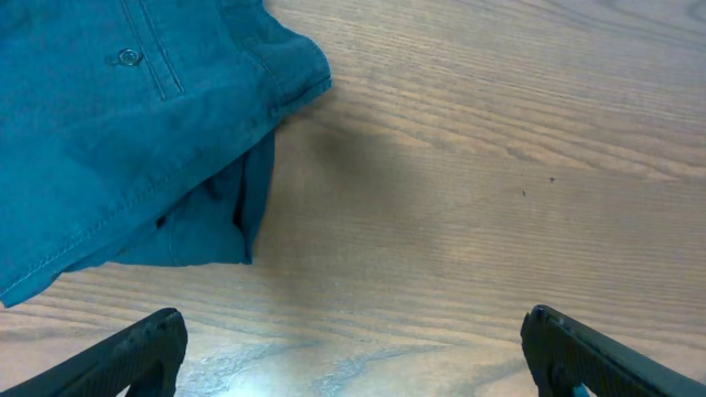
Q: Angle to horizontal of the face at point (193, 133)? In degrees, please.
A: 46
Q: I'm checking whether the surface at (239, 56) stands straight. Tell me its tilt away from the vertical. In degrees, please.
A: 53
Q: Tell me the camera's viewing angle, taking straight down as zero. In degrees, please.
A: 20
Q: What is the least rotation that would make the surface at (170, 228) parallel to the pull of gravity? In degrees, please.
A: 64
